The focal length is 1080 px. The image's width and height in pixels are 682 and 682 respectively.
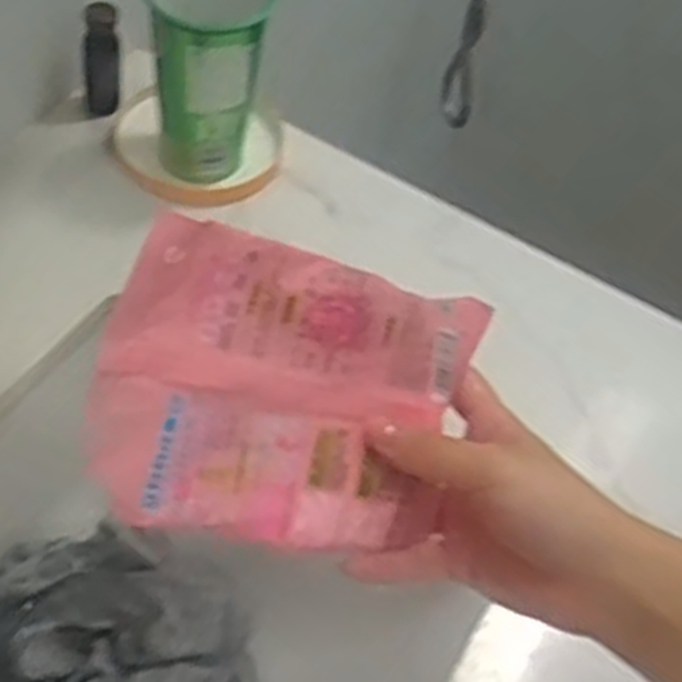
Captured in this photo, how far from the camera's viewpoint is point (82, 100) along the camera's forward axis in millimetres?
749

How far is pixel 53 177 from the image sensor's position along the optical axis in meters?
0.692

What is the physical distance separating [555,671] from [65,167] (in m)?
0.419

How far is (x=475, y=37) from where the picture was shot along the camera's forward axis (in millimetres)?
1320

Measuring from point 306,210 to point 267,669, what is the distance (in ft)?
0.926

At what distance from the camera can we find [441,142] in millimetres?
1439

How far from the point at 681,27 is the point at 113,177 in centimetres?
93.6

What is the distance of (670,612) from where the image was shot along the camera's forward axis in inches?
16.71

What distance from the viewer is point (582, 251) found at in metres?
1.721

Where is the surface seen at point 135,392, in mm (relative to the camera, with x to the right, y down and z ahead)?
(-79, 18, 417)

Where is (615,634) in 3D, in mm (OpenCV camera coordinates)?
(104, 108, 439)

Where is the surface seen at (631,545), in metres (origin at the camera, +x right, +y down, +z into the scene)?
(0.110, 0.075, 0.432)

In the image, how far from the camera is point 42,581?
0.651 meters

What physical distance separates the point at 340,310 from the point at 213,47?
26.2 centimetres

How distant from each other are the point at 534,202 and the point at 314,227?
2.953 ft

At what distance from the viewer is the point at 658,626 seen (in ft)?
1.403

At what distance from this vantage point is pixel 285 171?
73.9 centimetres
